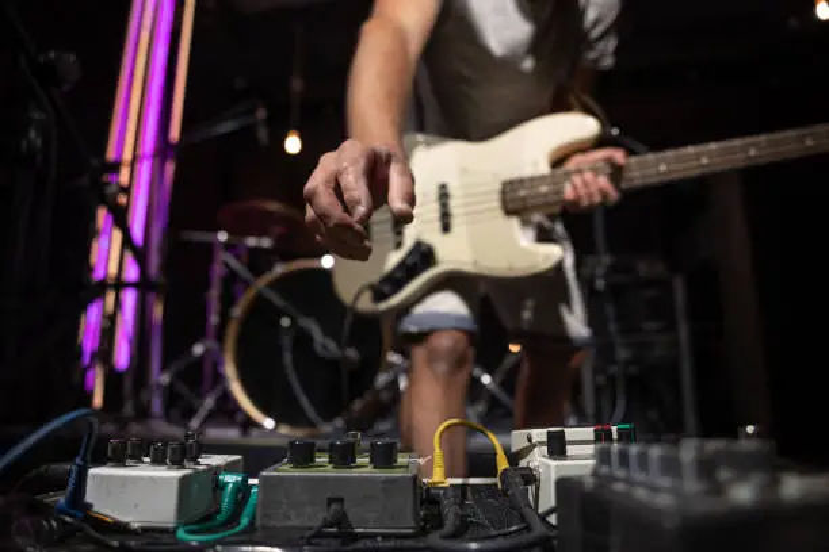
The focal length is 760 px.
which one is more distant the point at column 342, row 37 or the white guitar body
The point at column 342, row 37
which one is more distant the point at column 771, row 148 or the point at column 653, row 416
The point at column 653, row 416
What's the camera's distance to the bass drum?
2.00 metres
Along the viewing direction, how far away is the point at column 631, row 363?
2.16 metres
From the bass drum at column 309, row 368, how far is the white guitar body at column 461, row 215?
0.89 metres
